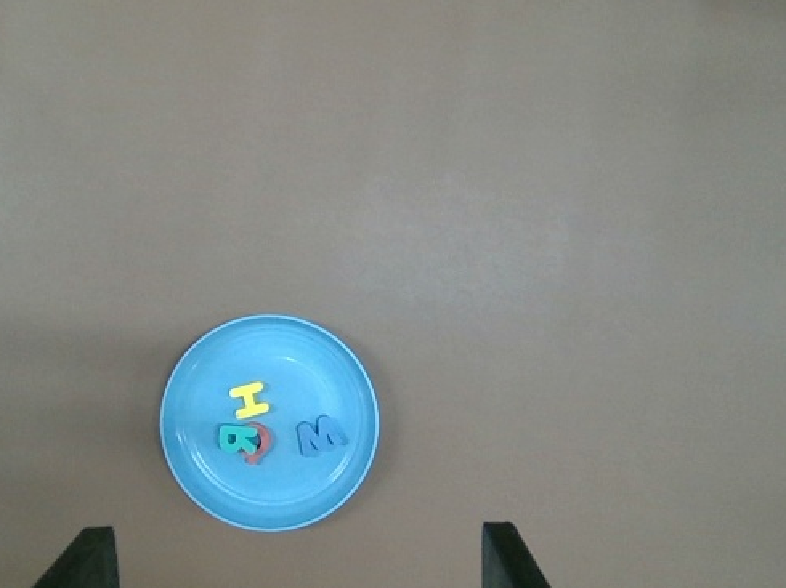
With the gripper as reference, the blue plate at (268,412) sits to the left.
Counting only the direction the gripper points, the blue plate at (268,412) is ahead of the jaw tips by 41cm.
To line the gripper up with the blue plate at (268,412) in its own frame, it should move 5cm to the left and 9cm down.
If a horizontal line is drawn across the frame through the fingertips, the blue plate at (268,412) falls above it.
